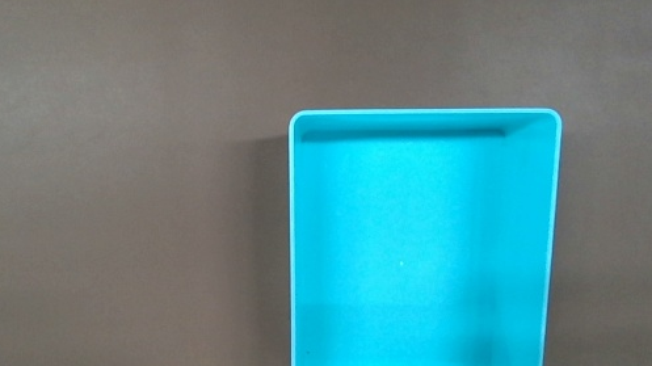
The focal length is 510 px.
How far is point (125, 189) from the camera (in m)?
0.561
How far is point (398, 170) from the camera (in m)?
0.545
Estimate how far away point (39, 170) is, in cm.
56.0
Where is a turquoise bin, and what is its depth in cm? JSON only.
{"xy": [424, 118], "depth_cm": 45.8}
